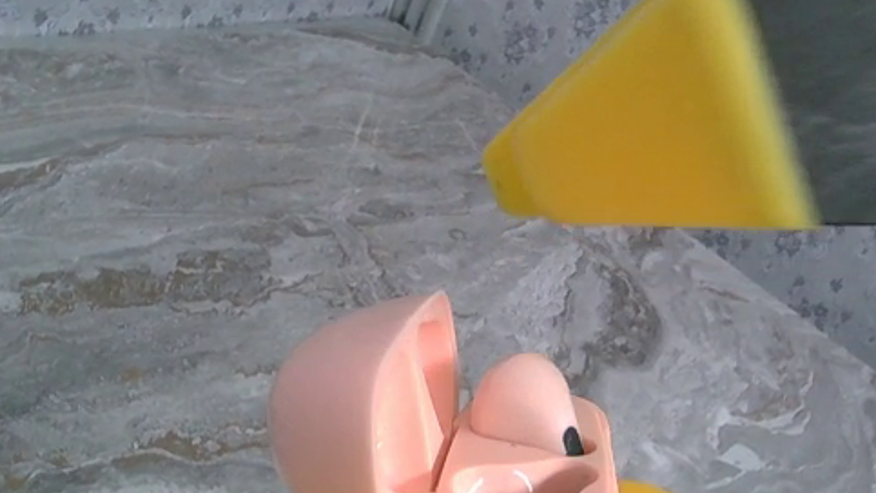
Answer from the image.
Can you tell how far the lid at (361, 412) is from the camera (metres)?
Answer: Close to 0.064 m.
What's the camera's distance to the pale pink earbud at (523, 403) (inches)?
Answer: The camera is 3.4 in from the pale pink earbud at (523, 403).
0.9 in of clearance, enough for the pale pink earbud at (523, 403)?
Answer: Yes
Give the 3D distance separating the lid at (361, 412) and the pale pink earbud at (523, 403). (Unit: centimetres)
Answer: My estimate is 2.8 cm.
